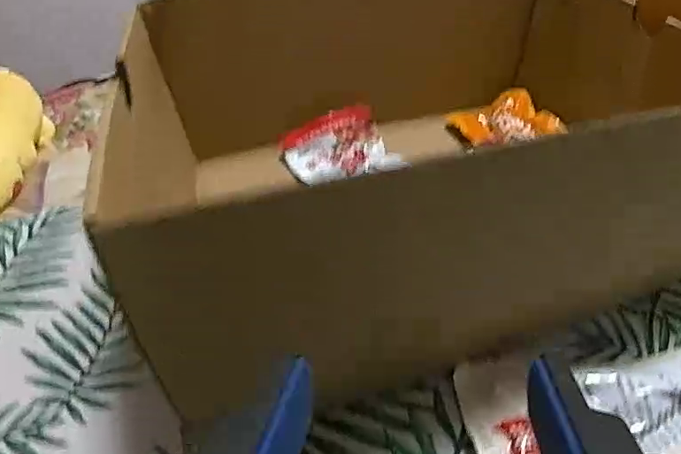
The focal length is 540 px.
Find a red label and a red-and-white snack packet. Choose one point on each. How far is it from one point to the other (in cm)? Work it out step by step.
Red label: pixel (516, 452), depth ≈ 19.9 cm
Red-and-white snack packet: pixel (339, 151), depth ≈ 36.1 cm
Offset in the image plane ≈ 16.7 cm
Depth offset = 36.1 - 19.9 = 16.2 cm
Straight-line distance = sqrt(offset in the image plane^2 + depth offset^2) = sqrt(16.7^2 + 16.2^2) = 23.3 cm
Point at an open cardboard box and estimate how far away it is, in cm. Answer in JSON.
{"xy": [427, 249], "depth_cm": 17.7}
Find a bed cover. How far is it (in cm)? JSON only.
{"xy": [11, 390], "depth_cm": 20.8}
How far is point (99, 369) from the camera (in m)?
0.227
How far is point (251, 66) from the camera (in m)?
0.345
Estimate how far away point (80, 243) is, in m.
0.296
